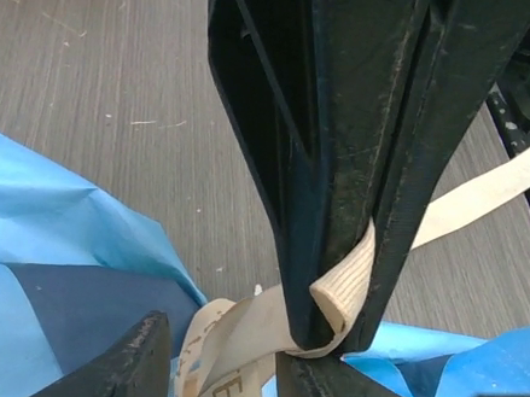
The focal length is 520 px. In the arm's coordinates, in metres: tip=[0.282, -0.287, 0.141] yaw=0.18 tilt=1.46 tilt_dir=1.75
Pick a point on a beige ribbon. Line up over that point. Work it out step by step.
Beige ribbon: at (239, 333)
Where the gripper would land: (221, 324)
Offset right in the picture ≈ 0.004 m
Offset up in the picture ≈ -0.009 m
Picture right, in the arm's axes = (cos(yaw), sin(yaw)) = (cos(0.18), sin(0.18)) = (0.984, 0.179)
Picture up, in the arm's axes = (-sin(yaw), cos(yaw)) = (-0.179, 0.984)
Move = offset right × picture right + offset up × picture up = 0.004 × (0.984, 0.179) + (-0.009) × (-0.179, 0.984) = (0.006, -0.008) m
New position = tip + move = (0.282, -0.287) + (0.006, -0.008) = (0.288, -0.295) m
Distance to move = √(0.006² + (-0.008)²) = 0.010 m
Lined up before moving (within 0.02 m)? 0.010 < 0.02, so yes
